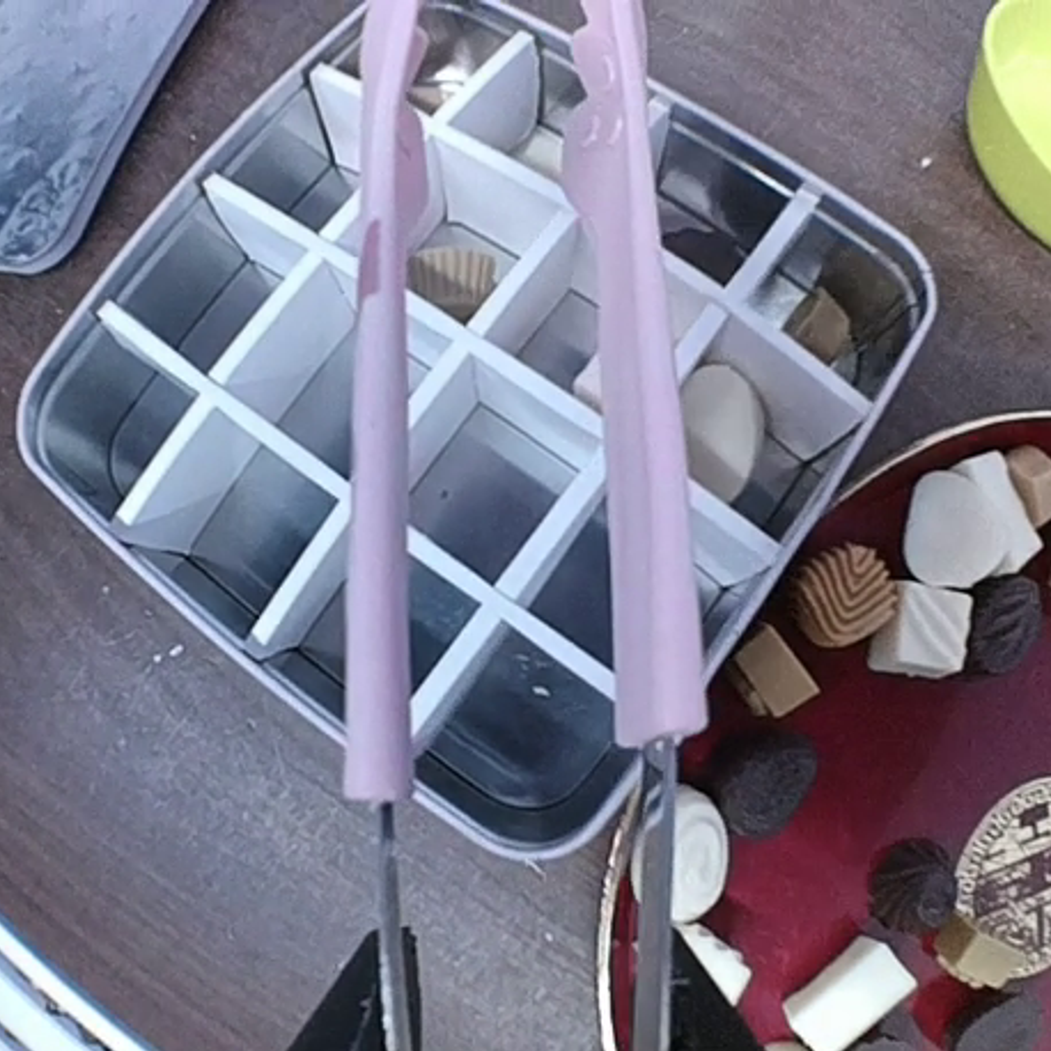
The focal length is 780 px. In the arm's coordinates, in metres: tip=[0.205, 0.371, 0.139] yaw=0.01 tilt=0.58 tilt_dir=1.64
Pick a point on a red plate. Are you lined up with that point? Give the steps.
Red plate: at (921, 756)
Spot straight below the gripper: (535, 847)
Offset right in the picture ~ 0.117 m
Offset up in the picture ~ 0.007 m
Picture right, in the arm's axes = (cos(yaw), sin(yaw)) = (cos(0.01), sin(0.01)) = (1.000, 0.010)
Picture up, in the arm's axes = (-sin(yaw), cos(yaw)) = (-0.010, 1.000)
Move = offset right * picture right + offset up * picture up = 0.117 * (1.000, 0.010) + 0.007 * (-0.010, 1.000) = (0.117, 0.008) m
Goal = tip + move = (0.205, 0.371) + (0.117, 0.008) = (0.322, 0.379) m
Distance to move = sqrt(0.117**2 + 0.008**2) = 0.117 m
Lined up (within 0.02 m)? 0.117 >= 0.02, so no
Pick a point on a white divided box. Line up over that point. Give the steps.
White divided box: at (512, 476)
Spot straight below the gripper: (535, 847)
Offset right in the picture ~ -0.006 m
Offset up in the picture ~ 0.094 m
Picture right, in the arm's axes = (cos(yaw), sin(yaw)) = (cos(0.01), sin(0.01)) = (1.000, 0.010)
Picture up, in the arm's axes = (-sin(yaw), cos(yaw)) = (-0.010, 1.000)
Move = offset right * picture right + offset up * picture up = -0.006 * (1.000, 0.010) + 0.094 * (-0.010, 1.000) = (-0.007, 0.094) m
Goal = tip + move = (0.205, 0.371) + (-0.007, 0.094) = (0.198, 0.465) m
Distance to move = sqrt((-0.007)**2 + 0.094**2) = 0.094 m
Already lined up (within 0.02 m)? 0.094 >= 0.02, so no
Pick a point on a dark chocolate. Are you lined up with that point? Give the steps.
Dark chocolate: at (916, 889)
Spot straight below the gripper: (535, 847)
Offset right in the picture ~ 0.109 m
Offset up in the picture ~ -0.030 m
Picture right, in the arm's axes = (cos(yaw), sin(yaw)) = (cos(0.01), sin(0.01)) = (1.000, 0.010)
Picture up, in the arm's axes = (-sin(yaw), cos(yaw)) = (-0.010, 1.000)
Move = offset right * picture right + offset up * picture up = 0.109 * (1.000, 0.010) + (-0.030) * (-0.010, 1.000) = (0.109, -0.029) m
Goal = tip + move = (0.205, 0.371) + (0.109, -0.029) = (0.314, 0.342) m
Distance to move = sqrt(0.109**2 + (-0.029)**2) = 0.113 m
Lined up (within 0.02 m)? 0.113 >= 0.02, so no
